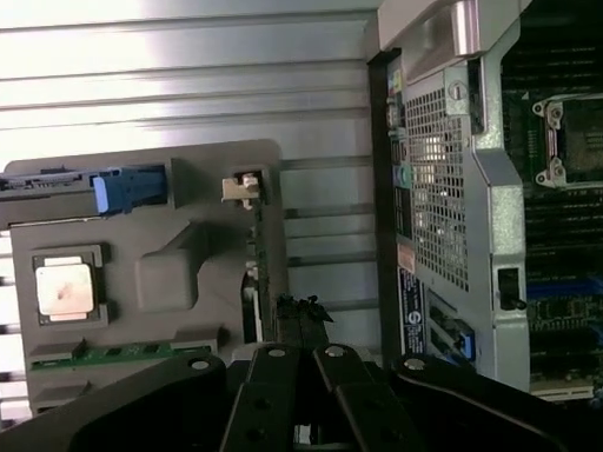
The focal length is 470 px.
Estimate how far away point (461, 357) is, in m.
0.261
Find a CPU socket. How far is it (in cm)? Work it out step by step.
Pixel: (597, 131)
Edge pixels: (592, 93), (597, 186)
Apparent span = sqrt((597 - 592)^2 + (186 - 93)^2) = 93 px
Real span ≈ 7.4 cm
Distance = focal length * real span / apparent span = 470 * 7.4 / 93 = 37.4 cm
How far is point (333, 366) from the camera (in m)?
0.103
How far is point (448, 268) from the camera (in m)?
0.268
